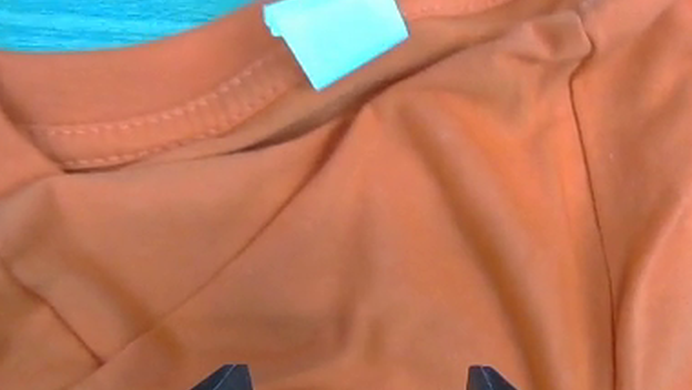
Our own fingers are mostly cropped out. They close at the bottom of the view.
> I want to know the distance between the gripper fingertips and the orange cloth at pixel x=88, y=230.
Approx. 82 mm.
